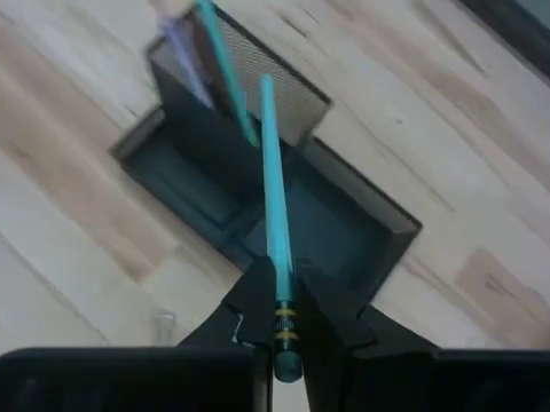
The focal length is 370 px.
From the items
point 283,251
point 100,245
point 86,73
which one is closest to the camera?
point 283,251

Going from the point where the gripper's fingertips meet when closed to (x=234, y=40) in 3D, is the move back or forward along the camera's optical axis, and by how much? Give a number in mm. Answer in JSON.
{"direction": "forward", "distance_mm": 116}

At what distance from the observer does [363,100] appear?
13.56 inches

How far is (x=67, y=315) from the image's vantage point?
26.4 cm

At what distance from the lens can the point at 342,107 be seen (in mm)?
339

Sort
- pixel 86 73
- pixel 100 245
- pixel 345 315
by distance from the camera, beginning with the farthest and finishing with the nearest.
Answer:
pixel 86 73, pixel 100 245, pixel 345 315

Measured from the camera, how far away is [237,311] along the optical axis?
0.071 metres

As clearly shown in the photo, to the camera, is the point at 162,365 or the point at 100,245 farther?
the point at 100,245

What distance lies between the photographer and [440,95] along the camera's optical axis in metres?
0.361

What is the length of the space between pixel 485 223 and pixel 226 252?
0.233m

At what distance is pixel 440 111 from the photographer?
35.7cm

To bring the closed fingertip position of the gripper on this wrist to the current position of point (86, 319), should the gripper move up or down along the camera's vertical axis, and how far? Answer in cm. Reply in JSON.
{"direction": "down", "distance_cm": 6.6}

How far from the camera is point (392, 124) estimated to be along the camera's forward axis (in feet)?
1.133

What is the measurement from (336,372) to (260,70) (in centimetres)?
20.2

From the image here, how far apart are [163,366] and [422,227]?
32.2 centimetres

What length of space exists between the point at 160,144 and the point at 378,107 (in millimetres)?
197

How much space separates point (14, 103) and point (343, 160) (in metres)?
0.271

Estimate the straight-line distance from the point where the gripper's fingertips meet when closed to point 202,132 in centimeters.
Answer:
17.0

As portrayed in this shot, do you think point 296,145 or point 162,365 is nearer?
point 162,365

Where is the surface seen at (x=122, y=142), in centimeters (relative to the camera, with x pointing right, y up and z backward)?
(-12.5, 5.2, -29.4)

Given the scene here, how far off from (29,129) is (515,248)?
1.399 feet

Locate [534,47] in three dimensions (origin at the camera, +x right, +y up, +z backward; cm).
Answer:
(25.2, 15.5, -37.9)

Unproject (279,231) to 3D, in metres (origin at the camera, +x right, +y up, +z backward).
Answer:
(0.001, -0.008, -0.116)

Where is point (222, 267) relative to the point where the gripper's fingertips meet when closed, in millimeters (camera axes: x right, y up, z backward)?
(-44, -30, -183)

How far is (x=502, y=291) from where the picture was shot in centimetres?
33.4

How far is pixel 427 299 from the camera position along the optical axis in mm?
320
